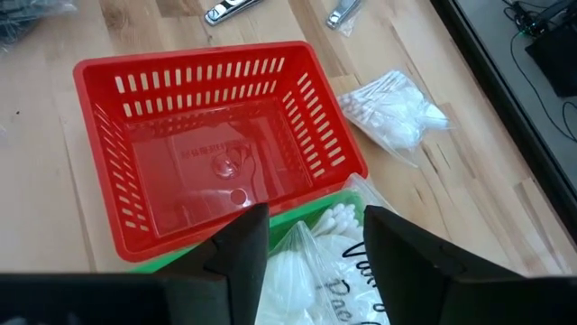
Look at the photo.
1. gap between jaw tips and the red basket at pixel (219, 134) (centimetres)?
14.4 cm away.
